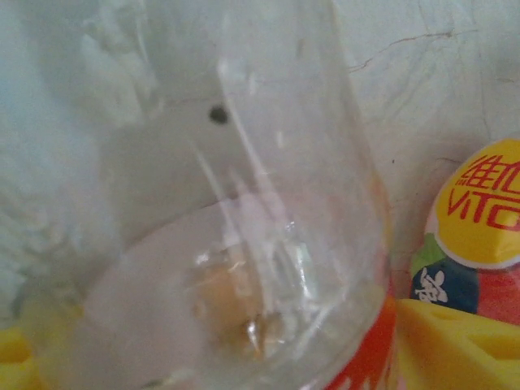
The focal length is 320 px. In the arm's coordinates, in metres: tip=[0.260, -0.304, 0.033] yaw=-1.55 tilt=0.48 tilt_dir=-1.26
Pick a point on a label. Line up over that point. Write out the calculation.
Label: pixel (477, 206)
Where the gripper would land: (242, 295)
Offset right in the image ≈ 0.067 m
Offset up in the image ≈ 0.029 m
Image right, in the arm's axes = (cos(yaw), sin(yaw)) = (cos(-1.55), sin(-1.55)) = (0.021, -1.000)
Image up, in the arm's axes = (-sin(yaw), cos(yaw)) = (1.000, 0.021)
Move = offset right × image right + offset up × image up = 0.067 × (0.021, -1.000) + 0.029 × (1.000, 0.021) = (0.030, -0.066) m
New position = tip + move = (0.260, -0.304) + (0.030, -0.066) = (0.290, -0.370) m
Length of the move = √(0.030² + (-0.066)²) = 0.072 m
Lined up to begin with (within 0.02 m)? 0.072 ≥ 0.02, so no
